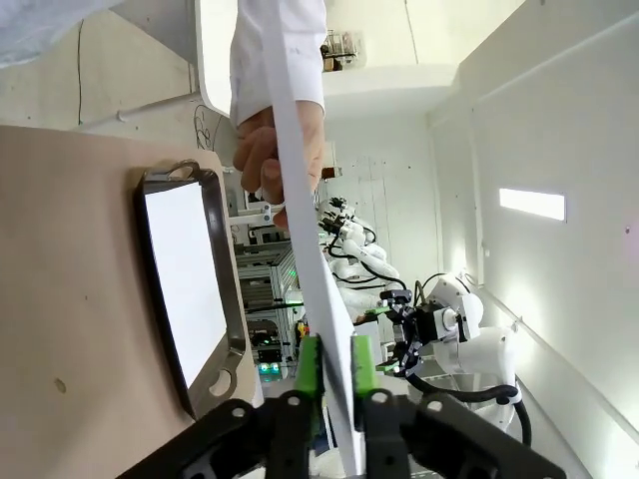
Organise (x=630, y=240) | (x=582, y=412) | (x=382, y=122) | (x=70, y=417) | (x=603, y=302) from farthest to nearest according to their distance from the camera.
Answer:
(x=382, y=122), (x=582, y=412), (x=603, y=302), (x=630, y=240), (x=70, y=417)

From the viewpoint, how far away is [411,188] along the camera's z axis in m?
5.025

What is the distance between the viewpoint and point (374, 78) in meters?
3.535

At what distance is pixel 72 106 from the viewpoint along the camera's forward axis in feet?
4.346

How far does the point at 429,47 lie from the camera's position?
4590 mm

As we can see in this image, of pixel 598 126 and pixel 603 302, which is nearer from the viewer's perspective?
pixel 598 126

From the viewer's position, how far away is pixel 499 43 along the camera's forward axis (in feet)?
7.785

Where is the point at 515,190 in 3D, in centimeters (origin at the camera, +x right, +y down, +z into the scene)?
(169.1, -46.2, 276.2)

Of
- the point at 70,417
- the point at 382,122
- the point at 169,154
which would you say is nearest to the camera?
the point at 70,417

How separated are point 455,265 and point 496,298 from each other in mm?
1293

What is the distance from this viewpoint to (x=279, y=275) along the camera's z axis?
223.1 centimetres

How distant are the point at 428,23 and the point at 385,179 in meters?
2.512

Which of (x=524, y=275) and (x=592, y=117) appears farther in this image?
(x=524, y=275)

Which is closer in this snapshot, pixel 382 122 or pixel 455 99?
pixel 455 99

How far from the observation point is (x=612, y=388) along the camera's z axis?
5.100 ft

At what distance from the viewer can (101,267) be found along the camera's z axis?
35.6 cm

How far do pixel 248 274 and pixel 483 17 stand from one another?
16.874 feet

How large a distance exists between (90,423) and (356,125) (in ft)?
16.459

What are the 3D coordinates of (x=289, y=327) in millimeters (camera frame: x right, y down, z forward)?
(-187, 536, 2267)

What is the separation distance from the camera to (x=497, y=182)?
10.120 feet

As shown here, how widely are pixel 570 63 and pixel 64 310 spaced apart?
2.467 m

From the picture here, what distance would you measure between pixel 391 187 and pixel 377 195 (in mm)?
233

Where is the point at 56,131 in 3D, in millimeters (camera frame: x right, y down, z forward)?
(-265, -114, 285)
